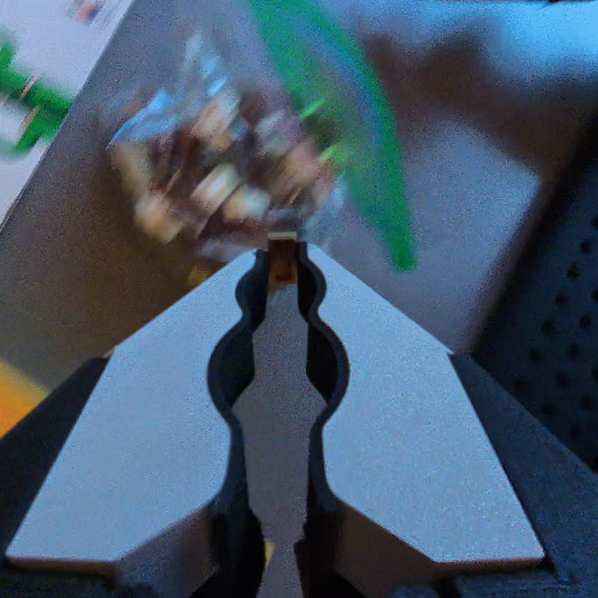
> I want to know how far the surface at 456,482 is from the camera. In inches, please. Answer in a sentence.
From the viewpoint of this photo, the surface at 456,482 is 2.9 inches away.
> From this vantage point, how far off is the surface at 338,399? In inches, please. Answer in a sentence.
Seen from the camera, the surface at 338,399 lies at a depth of 3.4 inches.
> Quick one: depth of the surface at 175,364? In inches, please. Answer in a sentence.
The camera is separated from the surface at 175,364 by 3.7 inches.
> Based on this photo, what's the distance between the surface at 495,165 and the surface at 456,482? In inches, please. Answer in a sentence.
The distance separating the surface at 495,165 and the surface at 456,482 is roughly 13.3 inches.
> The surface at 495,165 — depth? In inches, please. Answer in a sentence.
Along the camera's viewing axis, the surface at 495,165 is 14.6 inches out.
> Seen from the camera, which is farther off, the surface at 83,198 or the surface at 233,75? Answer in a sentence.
Between the surface at 233,75 and the surface at 83,198, the one that lies farther from the camera is the surface at 83,198.
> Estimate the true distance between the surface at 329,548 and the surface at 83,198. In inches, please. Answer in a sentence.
The real-world distance between the surface at 329,548 and the surface at 83,198 is approximately 9.7 inches.
